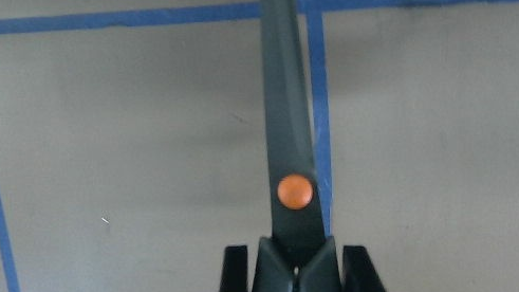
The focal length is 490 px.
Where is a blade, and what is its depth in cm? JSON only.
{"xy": [297, 227], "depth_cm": 14.9}
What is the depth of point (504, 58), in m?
0.29
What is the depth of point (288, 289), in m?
0.15
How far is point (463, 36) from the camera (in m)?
0.29
